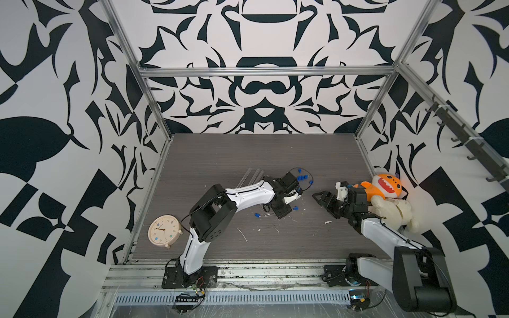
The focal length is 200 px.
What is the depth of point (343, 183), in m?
0.858
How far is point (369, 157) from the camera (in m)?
1.206
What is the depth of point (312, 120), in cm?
122.3
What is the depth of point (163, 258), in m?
0.799
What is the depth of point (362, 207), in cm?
70.1
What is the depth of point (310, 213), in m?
0.924
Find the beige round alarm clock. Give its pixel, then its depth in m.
(165, 230), 0.839 m
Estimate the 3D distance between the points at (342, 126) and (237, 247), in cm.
92.9
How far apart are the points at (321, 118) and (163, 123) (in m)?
0.942
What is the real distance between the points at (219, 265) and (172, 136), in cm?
82.4
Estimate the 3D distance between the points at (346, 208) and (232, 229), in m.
0.479
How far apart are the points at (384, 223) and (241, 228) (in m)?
0.537
